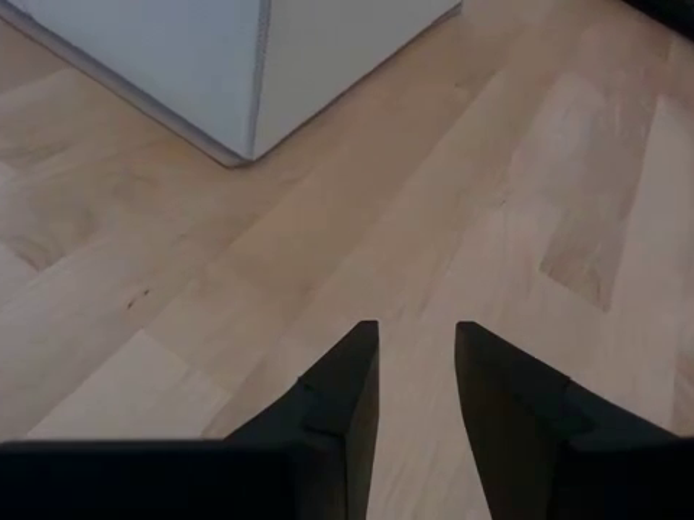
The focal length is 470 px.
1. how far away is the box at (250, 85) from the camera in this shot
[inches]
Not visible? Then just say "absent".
7.6 inches.
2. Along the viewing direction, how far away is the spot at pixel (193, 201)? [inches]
8.5 inches.
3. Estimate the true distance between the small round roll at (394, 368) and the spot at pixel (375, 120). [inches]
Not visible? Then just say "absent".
absent
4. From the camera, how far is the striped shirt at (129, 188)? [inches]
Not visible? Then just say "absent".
absent
